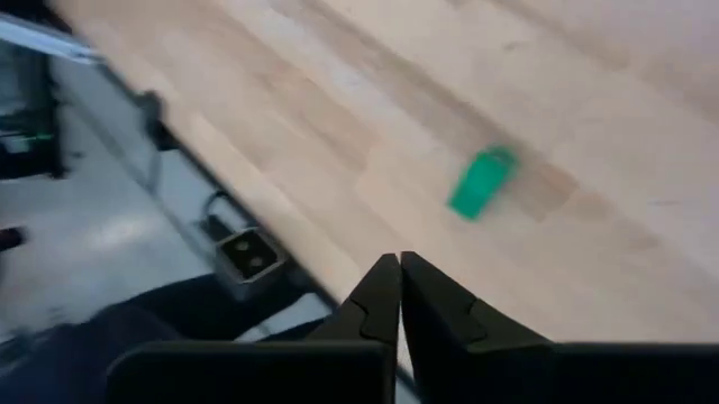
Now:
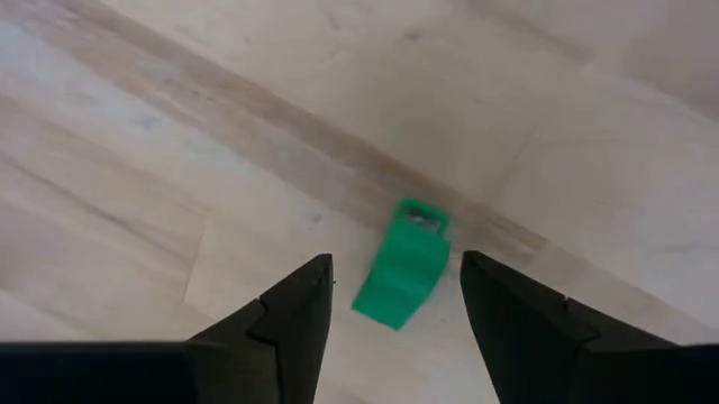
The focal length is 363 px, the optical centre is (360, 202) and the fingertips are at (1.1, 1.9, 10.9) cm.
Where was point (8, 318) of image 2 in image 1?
[255, 184]
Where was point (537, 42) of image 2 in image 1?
[585, 56]
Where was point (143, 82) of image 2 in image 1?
[360, 61]
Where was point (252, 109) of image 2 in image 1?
[410, 79]
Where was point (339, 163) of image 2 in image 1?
[455, 116]
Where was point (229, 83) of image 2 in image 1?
[402, 64]
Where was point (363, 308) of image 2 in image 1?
[454, 202]
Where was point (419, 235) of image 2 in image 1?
[492, 163]
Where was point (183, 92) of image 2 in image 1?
[378, 68]
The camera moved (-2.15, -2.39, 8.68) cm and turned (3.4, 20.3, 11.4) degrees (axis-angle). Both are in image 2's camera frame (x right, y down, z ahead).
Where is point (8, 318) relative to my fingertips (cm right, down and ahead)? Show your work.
Same point in image 1: (255, 184)
Lens distortion: small
Without the rotation = (255, 184) rotated by (-3.4, -20.3, -11.4) degrees = (93, 244)
Shift in x = 93 - 8 = 85 px
Pixels from centre = 93 - 360 = -267 px
Depth = (focal length * move right - pixels from centre * move ahead) / shift = (363 * (-2.15) - (-267) * 8.68) / 85 = (-780.45 - (-2317.56)) / 85 = 1537.11 / 85 = 18.1 cm
Right of the camera ~ -17.8 cm
Down from the camera ~ 5.8 cm
From the fingertips = (right, down, depth) - fingertips = (-17.8, 5.8, 18.1) - (1.1, 1.9, 10.9) = (-18.9, 3.9, 7.2) cm
Between the fingers? no
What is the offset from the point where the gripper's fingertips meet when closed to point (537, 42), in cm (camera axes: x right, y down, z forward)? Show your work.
Same point in image 1: (585, 56)
Lens distortion: small
Without the rotation = (585, 56) rotated by (-3.4, -20.3, -11.4) degrees = (406, 73)
Shift in x = 406 - 537 = -131 px
Pixels from centre = 406 - 360 = 46 px
Depth = (focal length * move right - pixels from centre * move ahead) / shift = (363 * (-2.15) - 46 * 8.68) / (-131) = (-780.45 - 399.28) / (-131) = -1179.73 / (-131) = 9.0 cm
Right of the camera = (x - centre x) * depth / focal length = (537 - 360) * 9.0 / 363 = 4.4 cm
Down from the camera = (y - centre y) * depth / focal length = (42 - 202) * 9.0 / 363 = -4.0 cm
From the fingertips = (right, down, depth) - fingertips = (4.4, -4.0, 9.0) - (1.1, 1.9, 10.9) = (3.3, -5.9, -1.9) cm
Between the fingers? no
